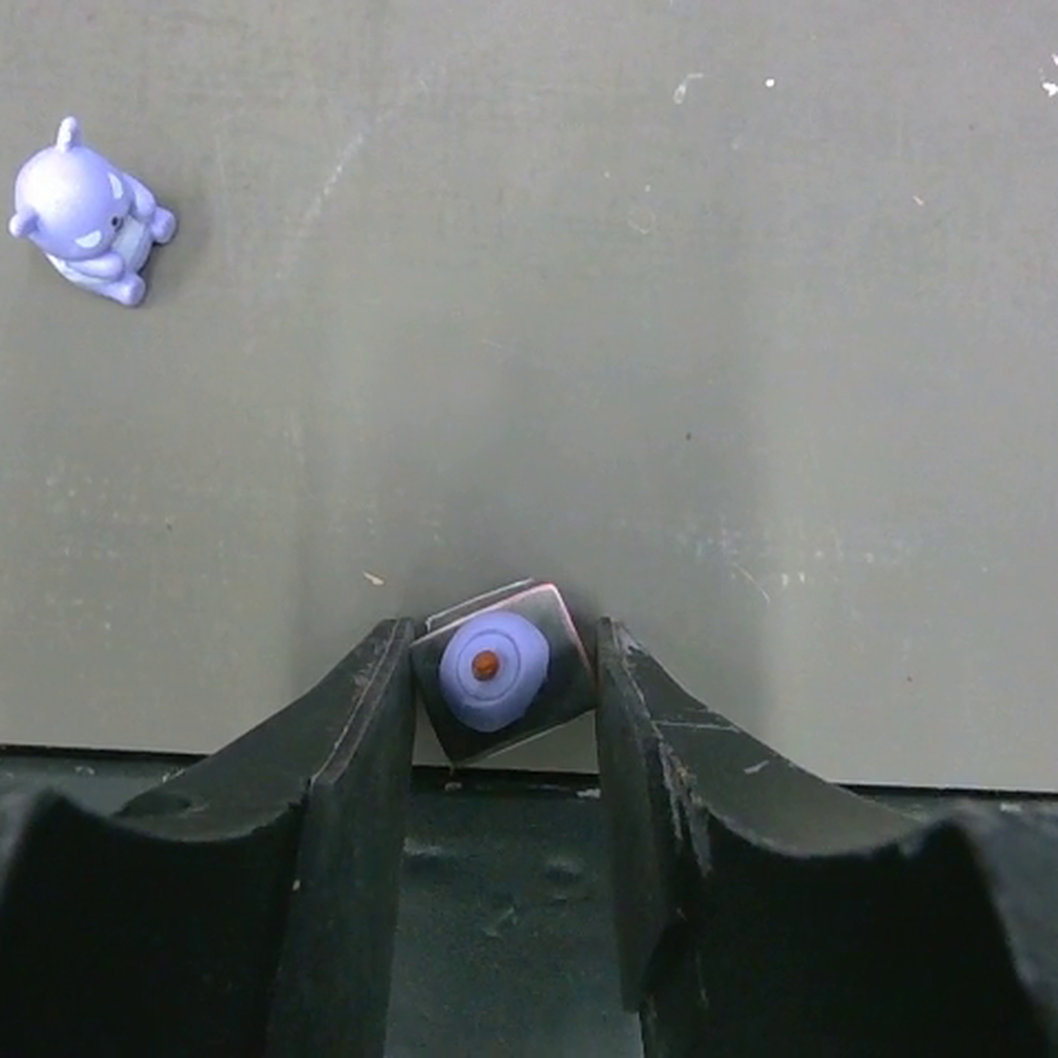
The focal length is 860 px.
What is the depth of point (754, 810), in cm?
7.1
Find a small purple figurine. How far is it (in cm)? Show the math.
Position in the image: (87, 214)
Endpoints: (53, 265), (132, 177)
Apparent size = sqrt((132 - 53)^2 + (265 - 177)^2) = 118 px
True size ≈ 2.0 cm
Distance = focal length * true size / apparent size = 860 * 2.0 / 118 = 14.6 cm
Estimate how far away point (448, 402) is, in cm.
15.6
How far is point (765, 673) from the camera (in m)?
0.154
